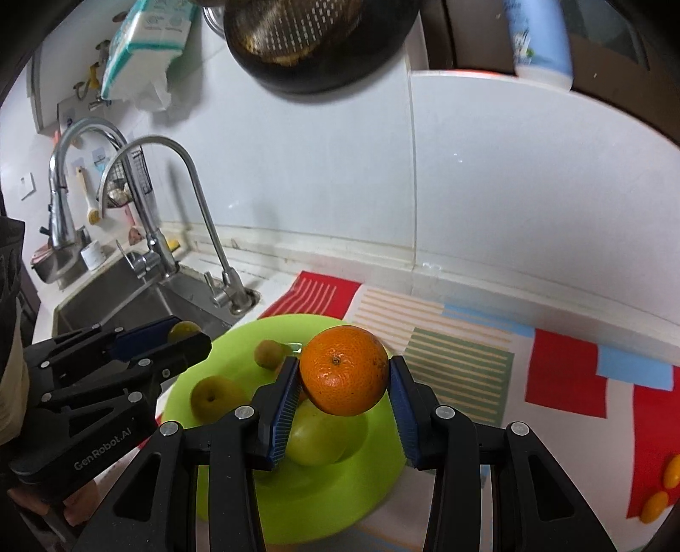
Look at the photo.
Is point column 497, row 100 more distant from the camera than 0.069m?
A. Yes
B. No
A.
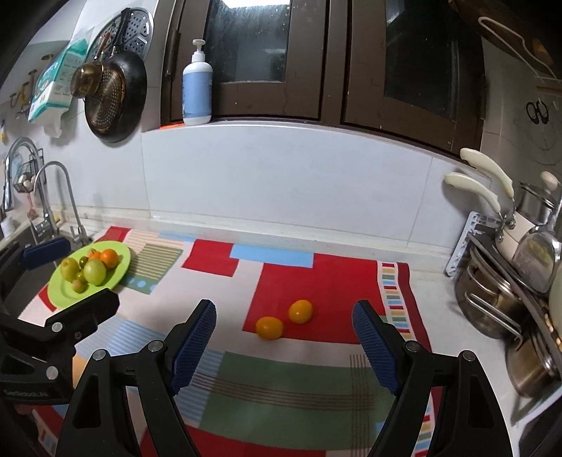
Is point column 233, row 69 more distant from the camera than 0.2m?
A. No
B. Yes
B.
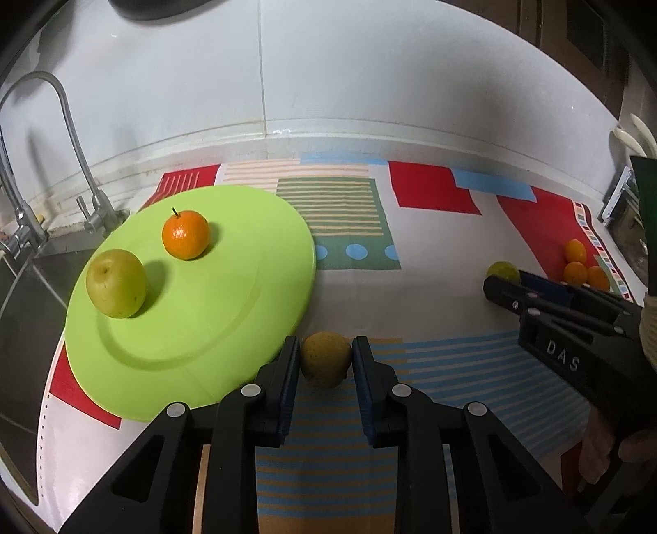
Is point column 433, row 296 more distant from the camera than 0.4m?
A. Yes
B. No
B.
